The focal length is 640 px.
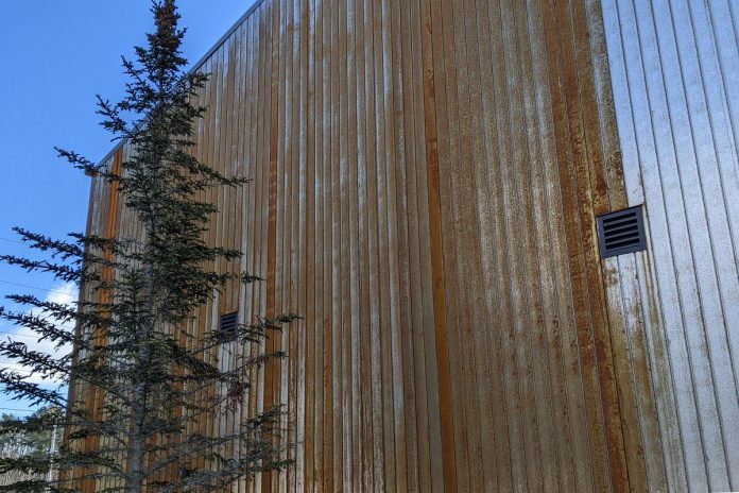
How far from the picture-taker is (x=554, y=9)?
564 cm

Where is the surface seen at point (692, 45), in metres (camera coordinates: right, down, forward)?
(2.43, -1.51, 4.82)

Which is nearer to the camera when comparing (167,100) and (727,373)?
(727,373)

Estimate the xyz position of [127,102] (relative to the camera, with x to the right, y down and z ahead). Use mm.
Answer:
(-2276, -1356, 6051)

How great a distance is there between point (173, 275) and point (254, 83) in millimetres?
3945

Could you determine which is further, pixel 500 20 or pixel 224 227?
pixel 224 227

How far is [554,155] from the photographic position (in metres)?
5.40

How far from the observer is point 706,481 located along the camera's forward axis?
4.19 metres

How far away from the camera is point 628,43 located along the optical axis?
5.16m

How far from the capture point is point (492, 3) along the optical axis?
6.09 metres

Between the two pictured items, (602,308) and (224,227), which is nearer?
(602,308)

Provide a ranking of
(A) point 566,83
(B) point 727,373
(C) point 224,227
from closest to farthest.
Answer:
(B) point 727,373 < (A) point 566,83 < (C) point 224,227

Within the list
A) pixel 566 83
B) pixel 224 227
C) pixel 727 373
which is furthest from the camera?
pixel 224 227

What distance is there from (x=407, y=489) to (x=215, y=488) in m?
1.71

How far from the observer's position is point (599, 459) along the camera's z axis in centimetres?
465

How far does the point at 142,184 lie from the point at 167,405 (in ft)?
6.50

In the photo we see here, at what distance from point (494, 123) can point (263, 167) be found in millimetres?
3504

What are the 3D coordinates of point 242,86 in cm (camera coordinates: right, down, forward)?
(-176, -222, 892)

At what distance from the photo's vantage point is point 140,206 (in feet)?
19.4

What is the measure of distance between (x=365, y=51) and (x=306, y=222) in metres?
2.07

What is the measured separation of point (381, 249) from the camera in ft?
21.7

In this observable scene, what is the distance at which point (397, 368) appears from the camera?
618cm

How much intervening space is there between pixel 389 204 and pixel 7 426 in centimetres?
391
